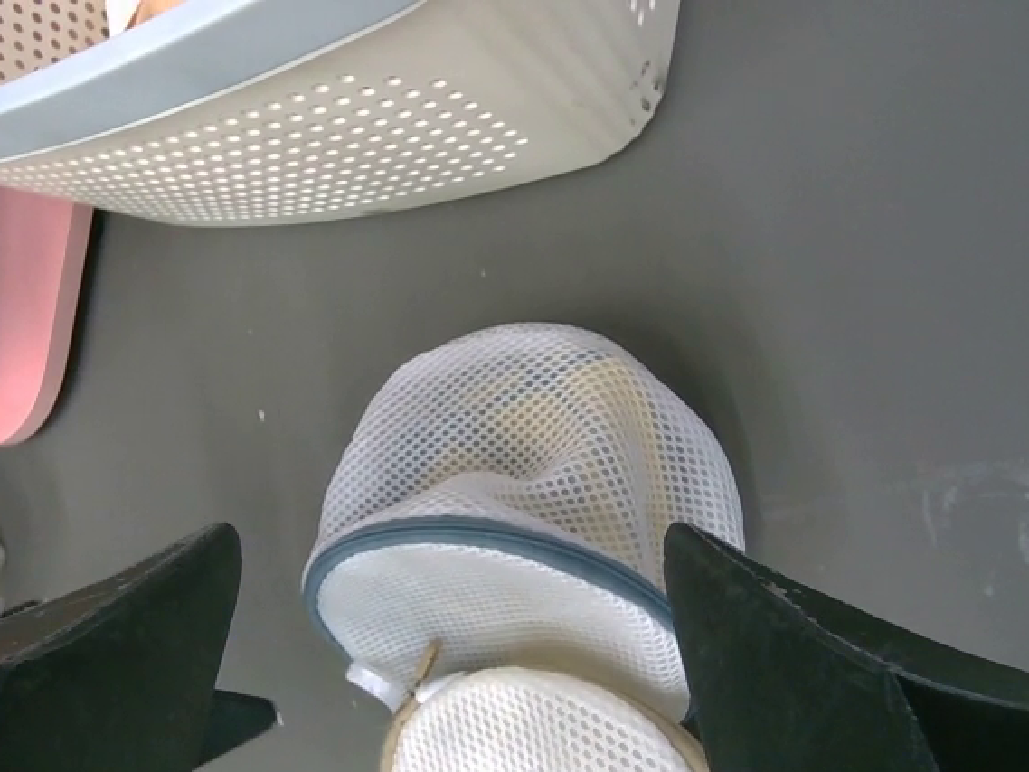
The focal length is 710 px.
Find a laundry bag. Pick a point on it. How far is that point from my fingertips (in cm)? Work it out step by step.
Where the fingertips would meet: pixel (450, 536), depth ~ 14.9 cm
Laundry bag: pixel (514, 478), depth ~ 26.4 cm
Forward = object depth - fingertip depth = 26.4 - 14.9 = 11.5 cm
Right of the fingertips ~ 2.1 cm
Down from the fingertips ~ -0.6 cm
Total distance = sqrt(forward**2 + right**2 + down**2) = sqrt(11.5**2 + 2.1**2 + (-0.6)**2) = 11.7 cm
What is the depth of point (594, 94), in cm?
25.6
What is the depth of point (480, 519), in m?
0.239
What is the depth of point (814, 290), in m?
0.280
